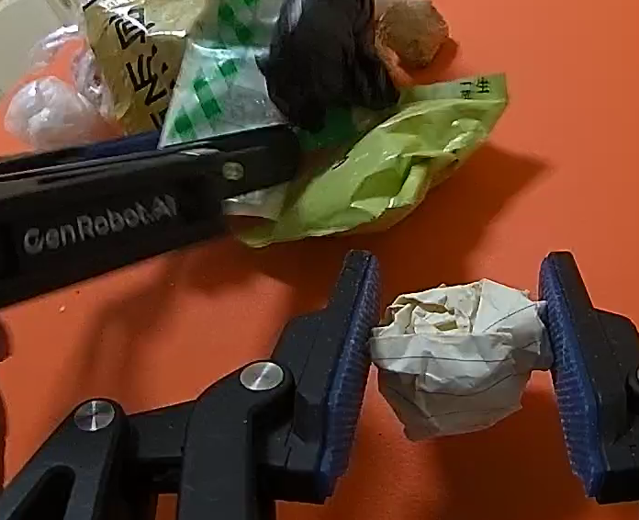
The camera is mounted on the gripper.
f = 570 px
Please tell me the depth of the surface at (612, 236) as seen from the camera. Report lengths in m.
~0.134m.

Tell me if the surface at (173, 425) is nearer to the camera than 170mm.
Yes.

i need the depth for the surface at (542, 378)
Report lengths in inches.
~4.9in.

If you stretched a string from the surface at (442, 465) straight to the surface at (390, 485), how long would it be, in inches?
~0.5in.

